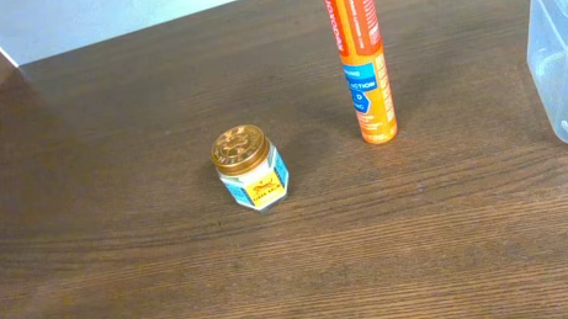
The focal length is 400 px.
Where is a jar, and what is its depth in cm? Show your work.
Location: (247, 158)
Edges: (229, 129), (271, 205)
Size in pixels = sqrt((271 - 229)**2 + (205 - 129)**2) = 87 px
True size ~ 6.0 cm
Distance from the camera = focal length * true size / size in pixels = 400 * 6.0 / 87 = 27.6 cm
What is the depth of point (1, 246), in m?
0.35
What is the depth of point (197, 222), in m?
0.30
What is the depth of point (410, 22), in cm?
40.3
